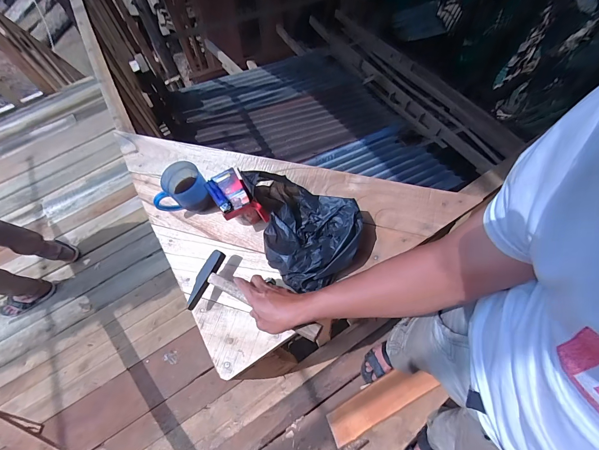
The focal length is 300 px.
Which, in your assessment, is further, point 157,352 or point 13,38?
point 13,38

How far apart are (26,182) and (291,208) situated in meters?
1.934

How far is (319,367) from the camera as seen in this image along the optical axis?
123.3 cm

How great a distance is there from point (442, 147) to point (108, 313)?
256.1 cm

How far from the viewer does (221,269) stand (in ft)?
2.052

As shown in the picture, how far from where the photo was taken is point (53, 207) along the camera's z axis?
1.655 m

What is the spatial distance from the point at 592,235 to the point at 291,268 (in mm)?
403

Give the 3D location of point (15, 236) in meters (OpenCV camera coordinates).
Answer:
(-1.212, 0.051, 1.284)

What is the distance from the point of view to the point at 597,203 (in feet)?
0.603

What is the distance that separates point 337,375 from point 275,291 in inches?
35.48

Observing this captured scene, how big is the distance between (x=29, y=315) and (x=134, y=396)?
26.13 inches

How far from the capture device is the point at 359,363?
4.009 ft

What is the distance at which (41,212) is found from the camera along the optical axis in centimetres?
164.8

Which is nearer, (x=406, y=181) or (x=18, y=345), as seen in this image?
(x=18, y=345)

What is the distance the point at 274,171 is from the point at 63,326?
1.358 meters

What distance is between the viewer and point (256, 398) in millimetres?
1218

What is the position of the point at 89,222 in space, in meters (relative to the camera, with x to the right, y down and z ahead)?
(-1.135, -0.016, 1.626)

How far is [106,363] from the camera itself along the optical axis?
4.273 feet

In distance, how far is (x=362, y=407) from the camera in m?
1.105

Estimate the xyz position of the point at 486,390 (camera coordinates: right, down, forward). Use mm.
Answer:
(228, 202, 367)

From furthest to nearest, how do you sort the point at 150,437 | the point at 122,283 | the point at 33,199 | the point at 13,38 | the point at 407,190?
the point at 13,38, the point at 33,199, the point at 122,283, the point at 150,437, the point at 407,190

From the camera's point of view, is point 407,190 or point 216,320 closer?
point 216,320

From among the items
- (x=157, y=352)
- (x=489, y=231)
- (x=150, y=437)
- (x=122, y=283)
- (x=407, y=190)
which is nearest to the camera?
(x=489, y=231)
